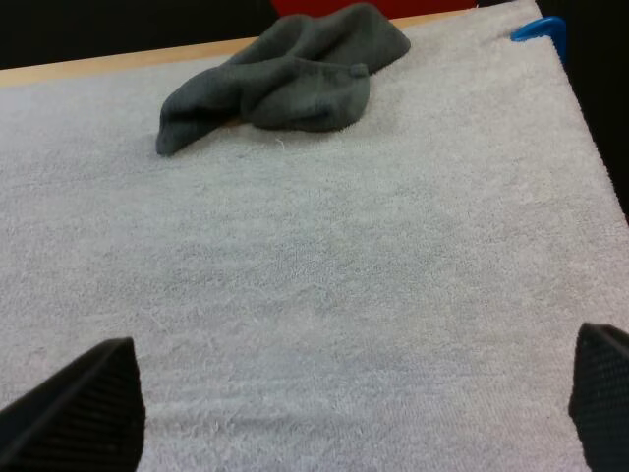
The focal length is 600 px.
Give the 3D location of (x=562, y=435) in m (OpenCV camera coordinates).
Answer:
(0.127, 0.100, 0.318)

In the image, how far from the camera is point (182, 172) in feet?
1.758

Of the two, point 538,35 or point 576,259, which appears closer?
point 576,259

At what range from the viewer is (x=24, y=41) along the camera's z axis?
2.697 feet

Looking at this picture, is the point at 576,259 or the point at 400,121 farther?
the point at 400,121

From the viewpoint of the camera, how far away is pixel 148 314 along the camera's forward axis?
1.396 ft

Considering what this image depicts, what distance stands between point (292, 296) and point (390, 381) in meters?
0.096

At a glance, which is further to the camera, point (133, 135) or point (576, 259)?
point (133, 135)

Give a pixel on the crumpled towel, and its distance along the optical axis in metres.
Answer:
(290, 74), 0.550 metres

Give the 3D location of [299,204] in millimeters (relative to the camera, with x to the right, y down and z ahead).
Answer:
(-18, -33, 481)

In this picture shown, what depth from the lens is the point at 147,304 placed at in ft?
1.419

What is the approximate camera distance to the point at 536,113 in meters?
0.513

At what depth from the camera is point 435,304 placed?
15.37 inches

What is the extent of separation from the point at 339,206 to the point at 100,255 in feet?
0.635

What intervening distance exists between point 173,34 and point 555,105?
51.2 cm

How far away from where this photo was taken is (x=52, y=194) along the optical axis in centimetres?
54.6

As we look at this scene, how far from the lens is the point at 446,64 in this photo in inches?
23.20

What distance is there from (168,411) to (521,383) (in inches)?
8.24
